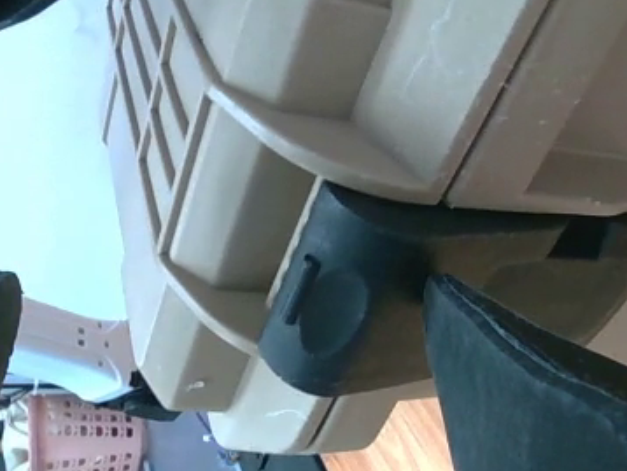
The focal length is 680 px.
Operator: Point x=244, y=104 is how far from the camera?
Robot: It's roughly 153 mm from the lens.
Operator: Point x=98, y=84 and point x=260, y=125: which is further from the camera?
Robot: Point x=98, y=84 sits farther back.
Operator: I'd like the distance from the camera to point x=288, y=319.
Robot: Maybe 158 mm.
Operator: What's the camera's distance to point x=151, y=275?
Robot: 203 mm or so.
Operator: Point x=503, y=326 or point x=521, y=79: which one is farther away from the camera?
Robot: Point x=521, y=79 lies farther out.
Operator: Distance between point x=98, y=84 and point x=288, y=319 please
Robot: Roughly 727 mm.
